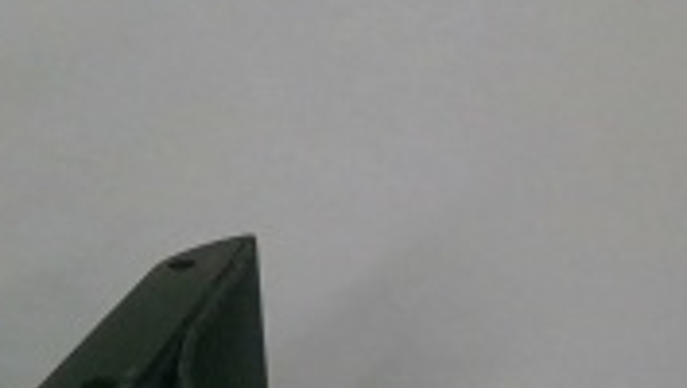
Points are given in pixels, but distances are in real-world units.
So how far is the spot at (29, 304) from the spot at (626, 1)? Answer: 0.167 metres
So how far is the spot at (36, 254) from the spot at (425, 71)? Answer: 0.092 metres
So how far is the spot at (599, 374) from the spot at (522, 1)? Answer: 0.101 metres
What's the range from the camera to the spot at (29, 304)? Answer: 0.149 metres
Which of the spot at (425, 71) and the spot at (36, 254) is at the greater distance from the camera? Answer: the spot at (425, 71)
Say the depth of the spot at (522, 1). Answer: 0.217 metres
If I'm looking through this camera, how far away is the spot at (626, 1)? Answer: 0.226 metres
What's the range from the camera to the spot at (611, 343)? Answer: 0.167 metres
